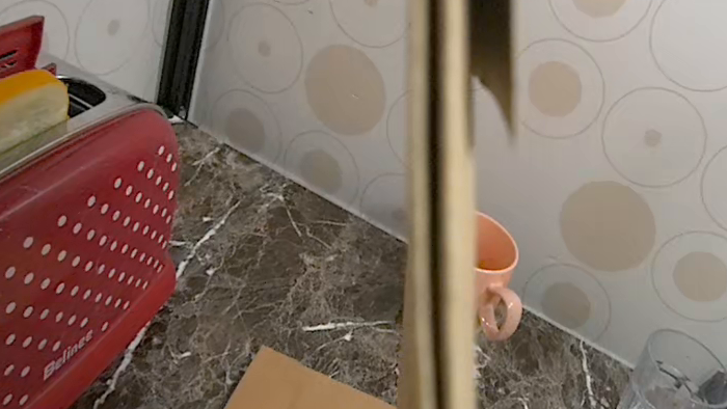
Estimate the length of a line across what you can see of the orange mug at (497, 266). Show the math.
Actual size ≈ 10.7 cm
Edges: (495, 220), (502, 339)
Size in pixels = sqrt((502 - 495)^2 + (339 - 220)^2) = 119 px
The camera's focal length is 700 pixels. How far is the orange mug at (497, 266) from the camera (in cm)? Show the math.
Depth = focal length * actual size / size in pixels = 700 * 10.7 / 119 = 62.9 cm
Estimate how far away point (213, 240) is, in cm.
68.1
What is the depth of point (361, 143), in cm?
84.1
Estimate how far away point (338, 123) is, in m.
0.844
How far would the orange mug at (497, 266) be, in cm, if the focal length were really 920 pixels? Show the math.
Depth = focal length * actual size / size in pixels = 920 * 10.7 / 119 = 82.7 cm
